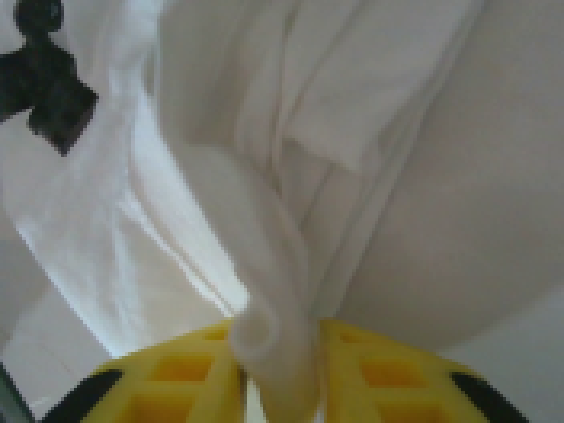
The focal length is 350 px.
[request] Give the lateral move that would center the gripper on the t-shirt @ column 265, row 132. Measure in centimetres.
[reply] left 0.7
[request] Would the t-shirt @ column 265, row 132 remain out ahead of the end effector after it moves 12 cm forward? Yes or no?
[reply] No.
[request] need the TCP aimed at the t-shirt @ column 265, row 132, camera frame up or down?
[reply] up
